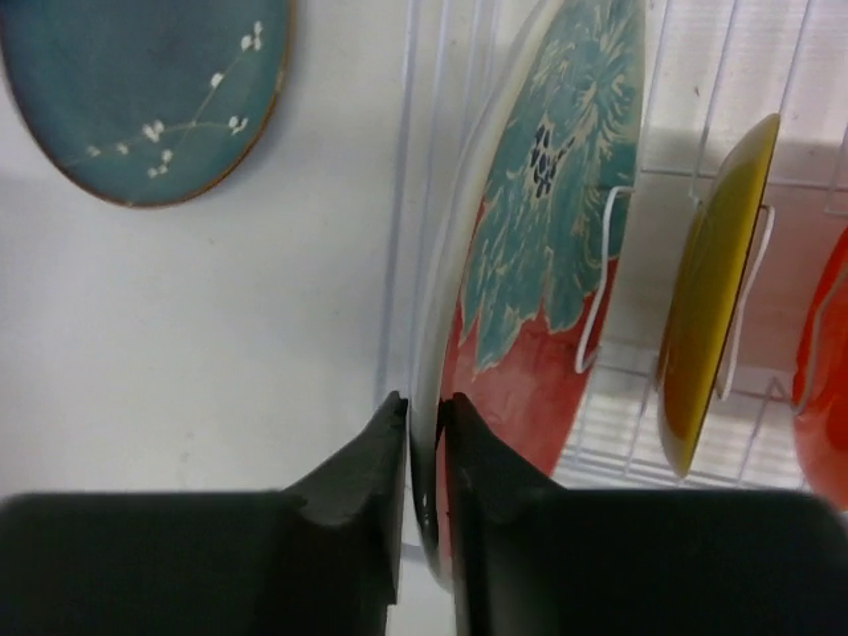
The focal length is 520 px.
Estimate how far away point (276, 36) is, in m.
0.296
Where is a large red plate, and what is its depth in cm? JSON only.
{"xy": [543, 265], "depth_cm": 20.8}
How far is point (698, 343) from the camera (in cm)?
16.1
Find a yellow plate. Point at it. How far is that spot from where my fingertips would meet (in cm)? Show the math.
Where the fingertips would meet: pixel (423, 403), depth ≈ 14.9 cm
Yellow plate: pixel (716, 305), depth ≈ 15.5 cm
Forward = object depth - fingertip depth = 15.5 - 14.9 = 0.6 cm
Right of the fingertips ≈ 8.7 cm
Down from the fingertips ≈ -2.8 cm
Total distance = √(forward² + right² + down²) = √(0.6² + 8.7² + (-2.8)²) = 9.2 cm
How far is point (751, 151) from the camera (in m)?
0.170
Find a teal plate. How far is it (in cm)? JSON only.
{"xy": [146, 93], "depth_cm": 31.4}
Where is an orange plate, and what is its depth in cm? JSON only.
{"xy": [828, 384], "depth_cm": 18.9}
